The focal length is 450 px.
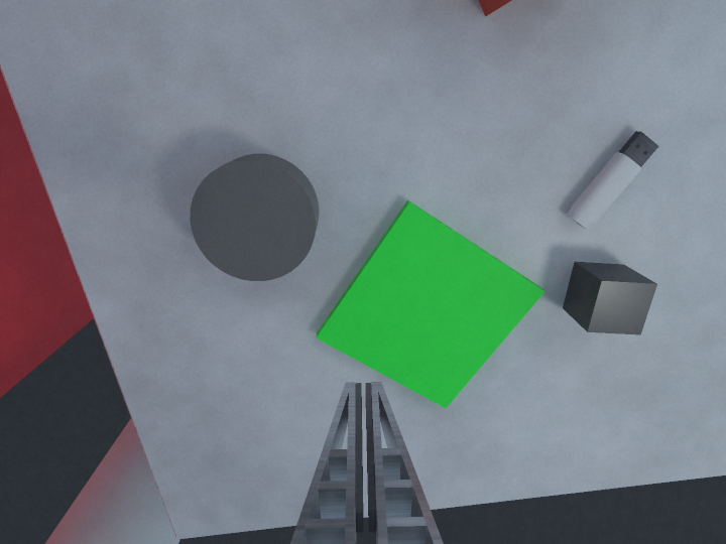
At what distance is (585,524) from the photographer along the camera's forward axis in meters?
1.417

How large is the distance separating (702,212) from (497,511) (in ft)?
4.637

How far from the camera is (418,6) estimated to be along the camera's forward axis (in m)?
0.190

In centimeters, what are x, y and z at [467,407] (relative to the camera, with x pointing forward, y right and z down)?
(26.4, 6.2, 8.0)

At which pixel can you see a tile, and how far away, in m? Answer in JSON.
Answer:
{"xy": [428, 307], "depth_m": 0.233}

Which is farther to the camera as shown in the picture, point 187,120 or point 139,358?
point 139,358

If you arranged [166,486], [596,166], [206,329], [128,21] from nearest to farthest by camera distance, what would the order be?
[128,21] → [596,166] → [206,329] → [166,486]

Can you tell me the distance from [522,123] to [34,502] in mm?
1687

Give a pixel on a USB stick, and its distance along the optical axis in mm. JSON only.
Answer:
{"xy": [612, 180], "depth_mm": 210}

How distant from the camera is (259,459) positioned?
273mm

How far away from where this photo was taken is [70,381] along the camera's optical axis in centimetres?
117.1

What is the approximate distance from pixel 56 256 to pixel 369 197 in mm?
602

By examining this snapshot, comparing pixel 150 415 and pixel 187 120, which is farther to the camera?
pixel 150 415

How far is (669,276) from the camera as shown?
0.238 m

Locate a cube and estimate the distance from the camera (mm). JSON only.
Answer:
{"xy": [608, 298], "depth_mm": 212}

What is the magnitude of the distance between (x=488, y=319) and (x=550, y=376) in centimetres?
5.9

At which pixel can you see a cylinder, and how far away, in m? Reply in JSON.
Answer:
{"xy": [255, 217], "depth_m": 0.194}

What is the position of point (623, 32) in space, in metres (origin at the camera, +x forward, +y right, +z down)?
(0.196, 0.114, -0.105)

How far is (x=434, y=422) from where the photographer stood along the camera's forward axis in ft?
0.877

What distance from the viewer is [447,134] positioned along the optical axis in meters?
0.209

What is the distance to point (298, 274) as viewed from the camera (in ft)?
0.758
